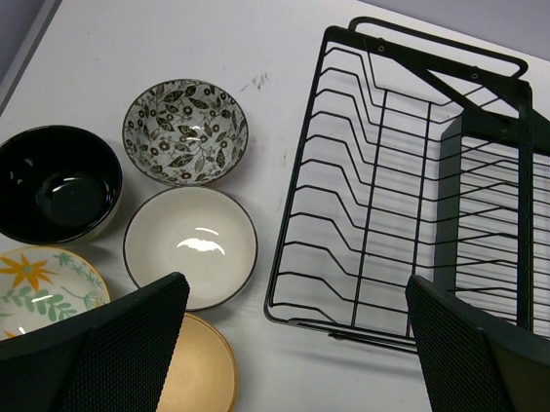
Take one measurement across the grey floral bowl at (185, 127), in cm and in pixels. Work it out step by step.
True size ≈ 11.8 cm
Opposite edges: (123, 132), (248, 132)
Apparent size = 248 - 123 = 125 px
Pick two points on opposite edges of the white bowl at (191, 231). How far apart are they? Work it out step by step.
True size ≈ 11.4 cm
Opposite edges: (133, 217), (250, 272)
Apparent size = √((250 - 133)² + (272 - 217)²) = 129 px
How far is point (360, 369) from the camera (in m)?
0.385
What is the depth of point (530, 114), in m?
0.352
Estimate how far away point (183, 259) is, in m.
0.375
